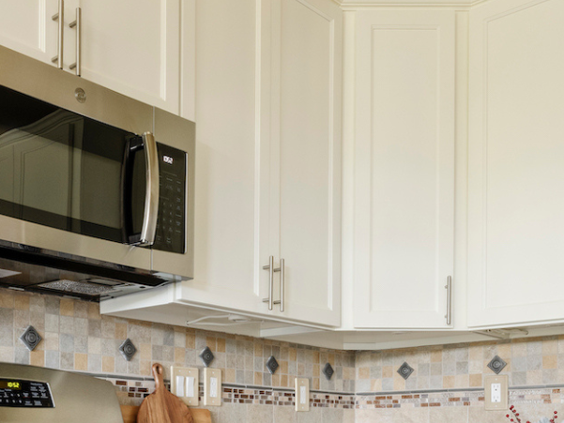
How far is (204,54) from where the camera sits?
7.78 ft

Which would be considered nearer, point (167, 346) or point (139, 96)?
point (139, 96)

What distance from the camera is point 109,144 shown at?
6.70ft

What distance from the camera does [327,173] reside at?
2713mm

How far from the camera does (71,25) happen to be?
2.01 metres

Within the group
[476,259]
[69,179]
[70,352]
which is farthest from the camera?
[476,259]

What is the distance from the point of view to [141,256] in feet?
6.81

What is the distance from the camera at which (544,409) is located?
2.95 m

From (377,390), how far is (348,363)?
0.12m

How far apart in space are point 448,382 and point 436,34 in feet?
3.28

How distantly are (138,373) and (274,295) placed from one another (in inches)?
15.7

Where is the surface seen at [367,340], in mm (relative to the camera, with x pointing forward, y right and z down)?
(3074, 238, 372)

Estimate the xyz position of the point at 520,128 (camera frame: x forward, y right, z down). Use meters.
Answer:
(2.76, 0.59, -0.21)

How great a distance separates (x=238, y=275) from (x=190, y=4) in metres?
0.62

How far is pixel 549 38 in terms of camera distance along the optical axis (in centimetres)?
275

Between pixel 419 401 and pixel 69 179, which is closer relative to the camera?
pixel 69 179

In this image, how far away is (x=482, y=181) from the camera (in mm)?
2802

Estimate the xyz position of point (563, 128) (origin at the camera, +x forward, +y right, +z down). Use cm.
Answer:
(269, 68, -20)

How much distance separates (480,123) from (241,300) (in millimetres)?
870

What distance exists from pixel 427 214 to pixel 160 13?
93 cm

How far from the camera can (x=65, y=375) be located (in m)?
2.16

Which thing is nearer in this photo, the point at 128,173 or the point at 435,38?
the point at 128,173

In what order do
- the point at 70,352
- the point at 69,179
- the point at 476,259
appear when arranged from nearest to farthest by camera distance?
the point at 69,179
the point at 70,352
the point at 476,259
